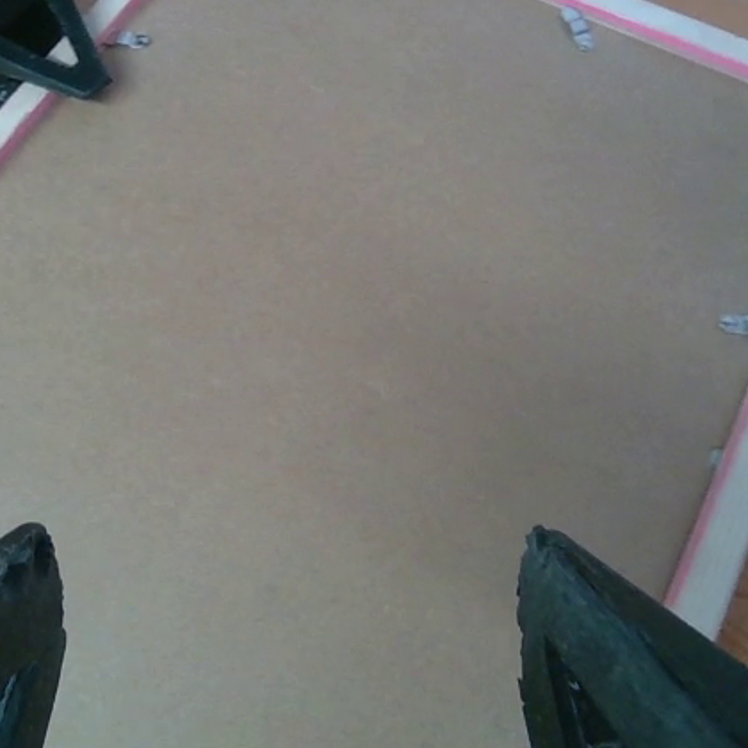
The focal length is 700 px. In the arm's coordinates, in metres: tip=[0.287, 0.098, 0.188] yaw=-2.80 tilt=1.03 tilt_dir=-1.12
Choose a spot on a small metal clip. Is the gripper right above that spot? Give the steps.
Small metal clip: pixel (576, 22)
Where the gripper would land: (386, 654)
Gap right in the picture ≈ 0.109 m
Gap up in the picture ≈ 0.255 m
Picture right, in the arm's axes = (cos(yaw), sin(yaw)) = (cos(-2.80), sin(-2.80)) = (-0.942, -0.335)
Picture up, in the arm's axes = (-sin(yaw), cos(yaw)) = (0.335, -0.942)
Move = gap right · picture right + gap up · picture up = 0.109 · (-0.942, -0.335) + 0.255 · (0.335, -0.942) = (-0.017, -0.277) m
New position = tip + move = (0.287, 0.098) + (-0.017, -0.277) = (0.270, -0.179) m
Distance to move = √((-0.017)² + (-0.277)²) = 0.278 m
Lined up (within 0.02 m)? 0.278 ≥ 0.02, so no
